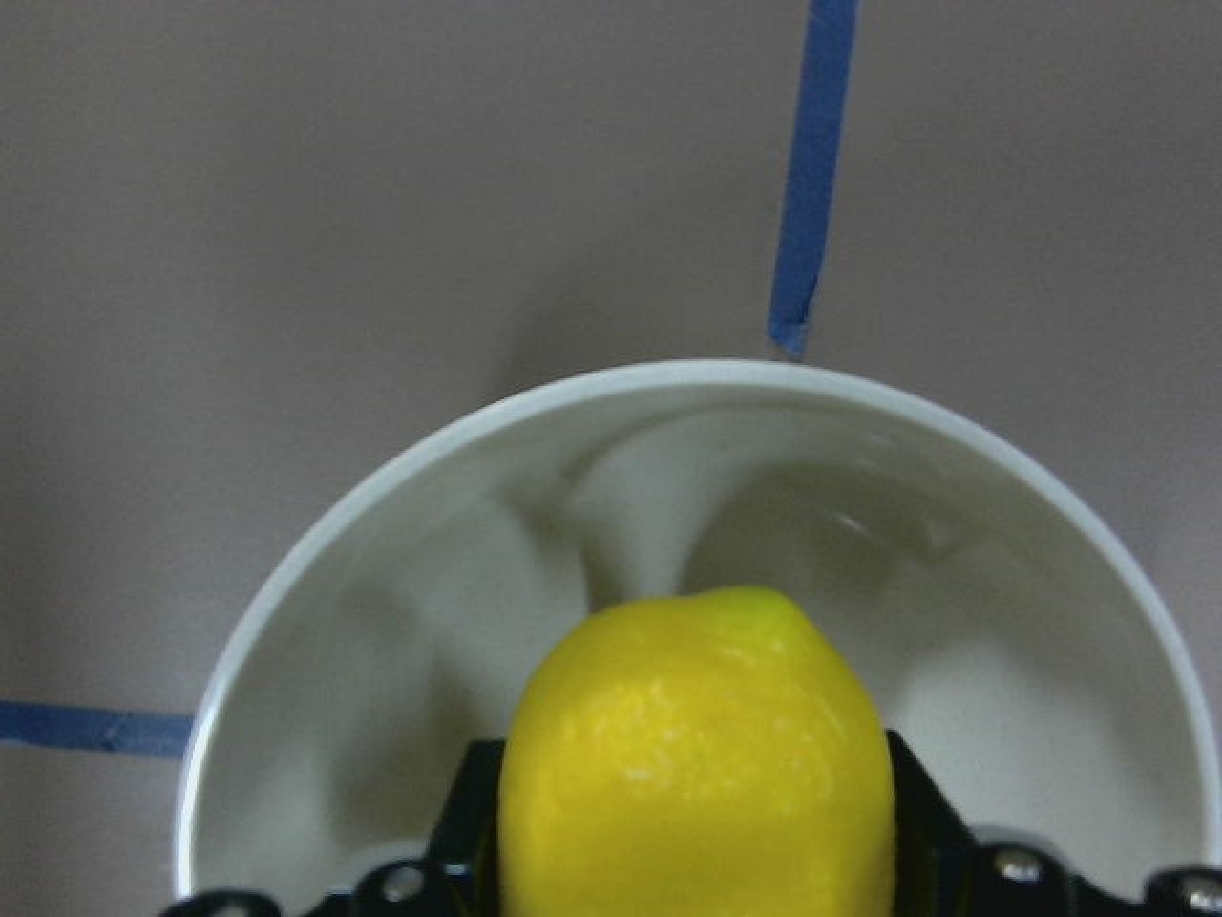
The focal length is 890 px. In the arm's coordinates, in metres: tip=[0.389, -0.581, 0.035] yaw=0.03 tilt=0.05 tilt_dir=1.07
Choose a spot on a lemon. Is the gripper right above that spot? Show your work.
Lemon: at (697, 768)
Spot straight below the gripper: (680, 778)
Error right in the image ≈ 0.000 m
Error up in the image ≈ 0.017 m
Image right, in the arm's axes = (cos(yaw), sin(yaw)) = (cos(0.03), sin(0.03)) = (1.000, 0.030)
Image up, in the arm's axes = (-sin(yaw), cos(yaw)) = (-0.030, 1.000)
Move = error right · image right + error up · image up = 0.000 · (1.000, 0.030) + 0.017 · (-0.030, 1.000) = (-0.001, 0.017) m
New position = tip + move = (0.389, -0.581) + (-0.001, 0.017) = (0.388, -0.564) m
Length of the move = √((-0.001)² + 0.017²) = 0.017 m
Lined up (within 0.02 m)? 0.017 < 0.02, so yes
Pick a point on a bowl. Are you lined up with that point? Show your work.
Bowl: at (1007, 635)
Spot straight below the gripper: (680, 778)
Error right in the image ≈ 0.074 m
Error up in the image ≈ 0.016 m
Image right, in the arm's axes = (cos(yaw), sin(yaw)) = (cos(0.03), sin(0.03)) = (1.000, 0.030)
Image up, in the arm's axes = (-sin(yaw), cos(yaw)) = (-0.030, 1.000)
Move = error right · image right + error up · image up = 0.074 · (1.000, 0.030) + 0.016 · (-0.030, 1.000) = (0.074, 0.018) m
New position = tip + move = (0.389, -0.581) + (0.074, 0.018) = (0.463, -0.563) m
Length of the move = √(0.074² + 0.018²) = 0.076 m
Lined up (within 0.02 m)? 0.076 ≥ 0.02, so no
